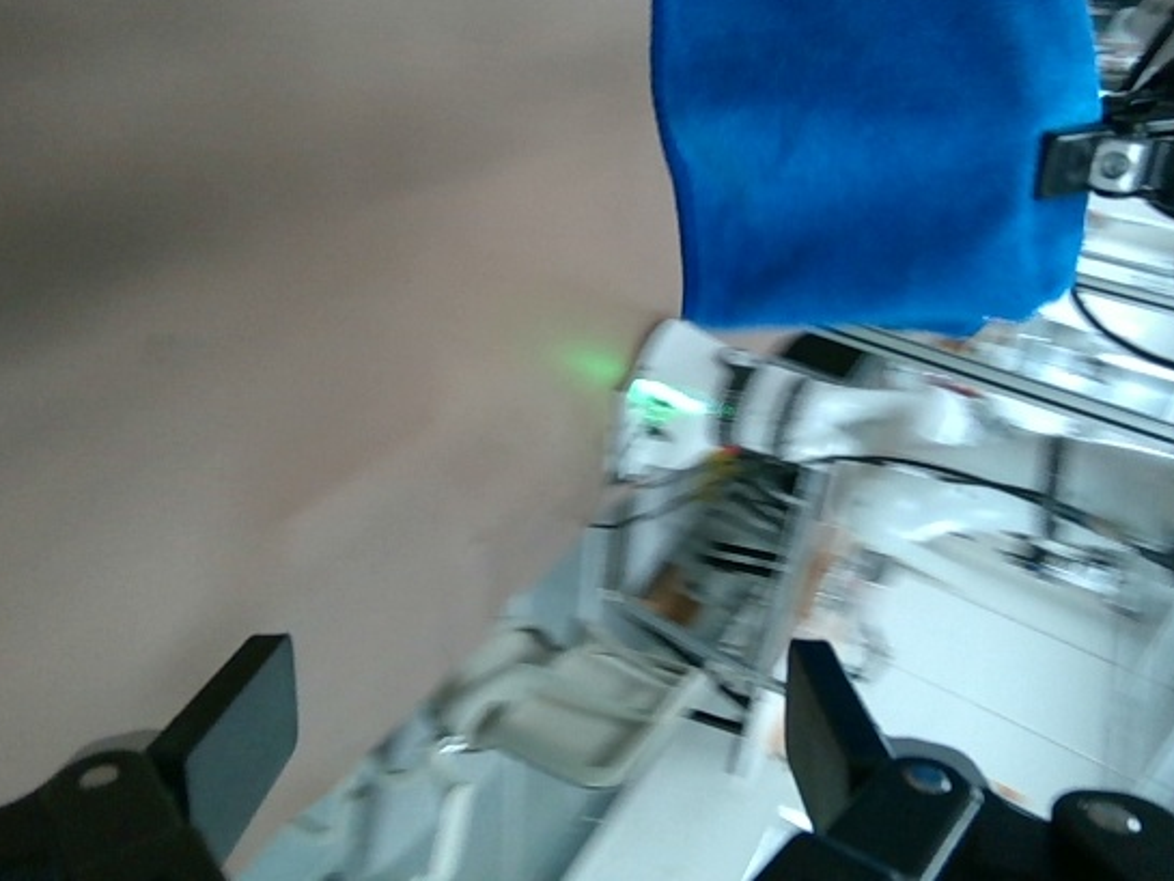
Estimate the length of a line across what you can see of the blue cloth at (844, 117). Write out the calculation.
Real size ≈ 14.4 cm
Edges: (664, 146), (1094, 78)
Size in the image = sqrt((1094 - 664)^2 + (146 - 78)^2) = 435 px
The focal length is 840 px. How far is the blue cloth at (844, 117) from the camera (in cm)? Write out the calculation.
Depth = focal length * real size / size in the image = 840 * 14.4 / 435 = 27.8 cm
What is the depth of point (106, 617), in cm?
50.8
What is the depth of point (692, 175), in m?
0.31
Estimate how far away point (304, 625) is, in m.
0.68
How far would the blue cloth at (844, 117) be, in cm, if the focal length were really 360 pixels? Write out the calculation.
Depth = focal length * real size / size in the image = 360 * 14.4 / 435 = 11.9 cm
